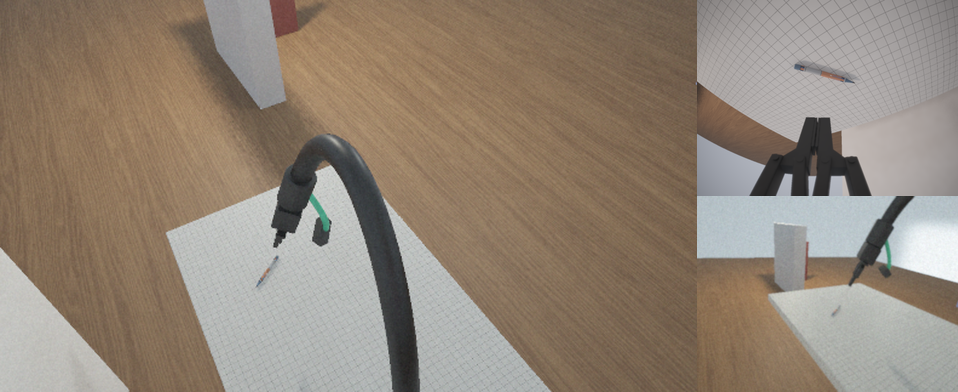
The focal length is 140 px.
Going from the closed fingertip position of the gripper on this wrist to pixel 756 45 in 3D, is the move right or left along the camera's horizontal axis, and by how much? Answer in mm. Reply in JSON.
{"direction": "left", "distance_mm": 96}

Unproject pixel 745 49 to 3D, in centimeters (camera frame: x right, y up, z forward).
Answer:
(-12.6, 7.4, 17.8)

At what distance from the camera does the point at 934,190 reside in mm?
328

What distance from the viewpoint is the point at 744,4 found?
12.5 centimetres

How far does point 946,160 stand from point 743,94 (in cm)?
69.7

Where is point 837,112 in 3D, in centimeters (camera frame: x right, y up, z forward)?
(2.2, -3.1, 29.8)

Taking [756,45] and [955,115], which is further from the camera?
[955,115]

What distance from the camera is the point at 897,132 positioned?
1.864 ft

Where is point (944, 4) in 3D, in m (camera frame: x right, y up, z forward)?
(0.154, 0.124, 0.106)

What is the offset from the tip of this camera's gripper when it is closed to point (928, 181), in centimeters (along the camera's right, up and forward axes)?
(39.5, -30.2, 24.7)

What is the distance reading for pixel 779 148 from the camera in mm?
2414

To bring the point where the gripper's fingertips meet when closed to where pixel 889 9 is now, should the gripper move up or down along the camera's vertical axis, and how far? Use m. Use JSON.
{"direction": "up", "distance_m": 0.126}

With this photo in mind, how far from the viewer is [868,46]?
17.5 centimetres

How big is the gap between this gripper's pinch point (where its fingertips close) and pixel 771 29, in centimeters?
13.6

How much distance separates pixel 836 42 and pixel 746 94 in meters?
0.212

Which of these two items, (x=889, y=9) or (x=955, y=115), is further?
(x=955, y=115)

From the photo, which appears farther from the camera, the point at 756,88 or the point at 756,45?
the point at 756,88

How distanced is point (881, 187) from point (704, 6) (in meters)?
0.741

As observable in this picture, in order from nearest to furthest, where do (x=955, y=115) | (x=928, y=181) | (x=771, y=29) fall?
(x=771, y=29)
(x=928, y=181)
(x=955, y=115)

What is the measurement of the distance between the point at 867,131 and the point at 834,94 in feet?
1.606

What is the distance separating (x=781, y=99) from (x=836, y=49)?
151mm

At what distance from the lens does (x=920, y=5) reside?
0.118 meters

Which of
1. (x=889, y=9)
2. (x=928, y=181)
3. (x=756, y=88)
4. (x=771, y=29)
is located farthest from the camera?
(x=928, y=181)

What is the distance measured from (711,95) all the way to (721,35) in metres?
1.658

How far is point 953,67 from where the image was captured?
7.14 inches

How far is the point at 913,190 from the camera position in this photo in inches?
15.00

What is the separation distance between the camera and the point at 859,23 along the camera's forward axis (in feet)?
0.494
